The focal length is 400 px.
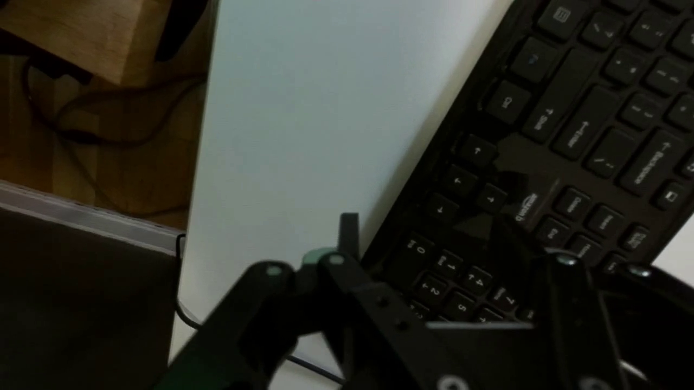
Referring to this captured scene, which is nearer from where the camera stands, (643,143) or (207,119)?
(643,143)

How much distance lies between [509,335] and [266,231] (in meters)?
0.194

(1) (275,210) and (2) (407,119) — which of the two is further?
(1) (275,210)

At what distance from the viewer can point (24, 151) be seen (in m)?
1.155

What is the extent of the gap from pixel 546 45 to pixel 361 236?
5.80 inches

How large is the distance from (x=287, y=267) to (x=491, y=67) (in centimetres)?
15.9

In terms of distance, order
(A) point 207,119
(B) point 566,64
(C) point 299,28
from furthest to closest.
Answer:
(A) point 207,119
(C) point 299,28
(B) point 566,64

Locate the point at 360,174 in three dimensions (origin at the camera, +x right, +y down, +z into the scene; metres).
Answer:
(0.006, -0.014, 0.246)

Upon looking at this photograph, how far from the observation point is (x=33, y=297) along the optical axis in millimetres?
765

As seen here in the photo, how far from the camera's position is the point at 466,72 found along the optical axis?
0.735ft

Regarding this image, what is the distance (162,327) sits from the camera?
0.777 meters

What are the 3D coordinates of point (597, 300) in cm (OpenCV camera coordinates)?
(5.9, 2.5, 9.6)

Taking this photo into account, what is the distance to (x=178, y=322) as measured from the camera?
0.953ft

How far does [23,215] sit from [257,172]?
45.84 inches

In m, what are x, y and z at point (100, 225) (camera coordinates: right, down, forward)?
(-0.707, 0.083, 1.127)

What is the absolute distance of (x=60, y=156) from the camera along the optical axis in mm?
1145

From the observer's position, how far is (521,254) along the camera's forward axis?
0.134 meters

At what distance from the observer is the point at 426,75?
227mm

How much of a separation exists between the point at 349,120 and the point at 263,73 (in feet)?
0.194

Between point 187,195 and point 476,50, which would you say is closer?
point 476,50

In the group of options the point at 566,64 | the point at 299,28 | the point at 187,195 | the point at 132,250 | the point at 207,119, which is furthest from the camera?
the point at 187,195

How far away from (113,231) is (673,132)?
1.242 metres

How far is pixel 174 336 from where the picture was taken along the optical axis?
294mm
